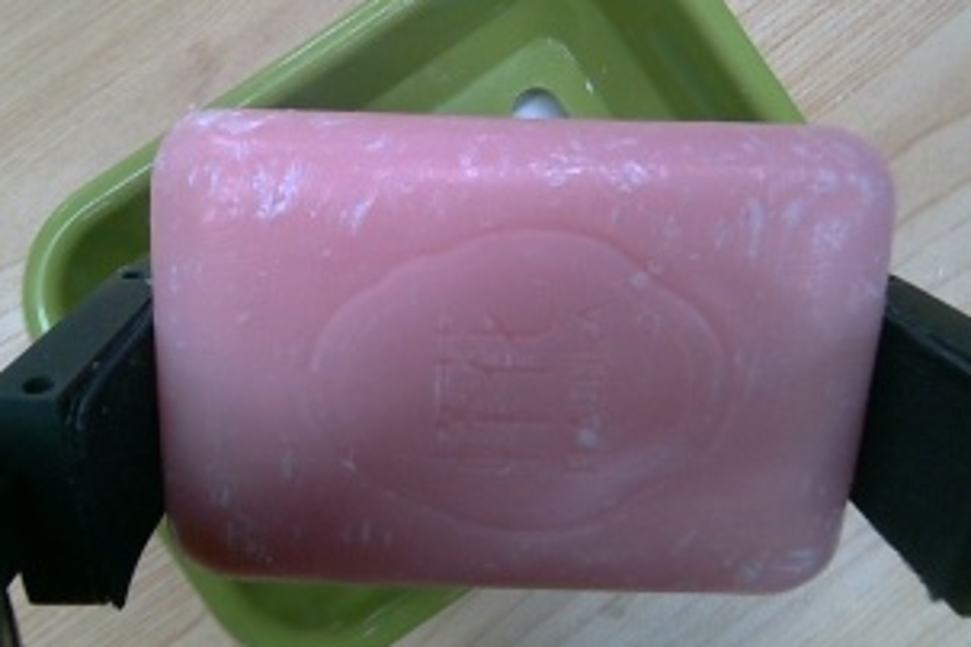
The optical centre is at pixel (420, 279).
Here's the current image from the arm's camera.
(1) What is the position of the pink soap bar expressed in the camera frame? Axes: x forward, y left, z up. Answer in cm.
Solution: (6.8, -1.0, -0.4)
